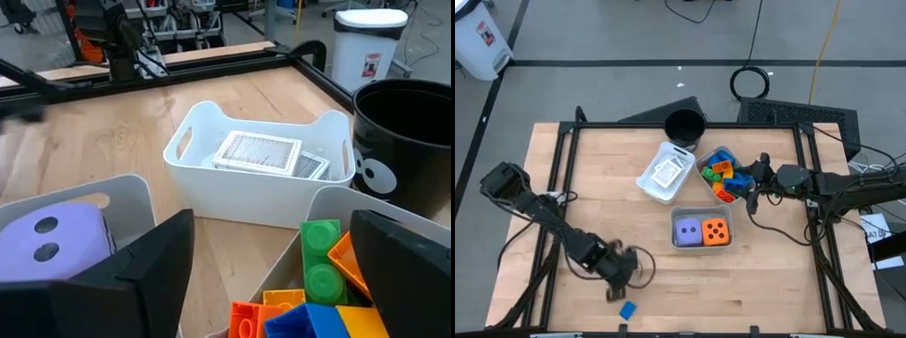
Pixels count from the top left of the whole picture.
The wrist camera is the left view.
A string stretched from point (300, 94) to point (78, 217) would measure 17.9 inches.
Measured from the camera, the farther of point (300, 94) and the tile tray near (258, 192) is point (300, 94).
The depth of the block tray near (346, 203) is 10.5 inches.
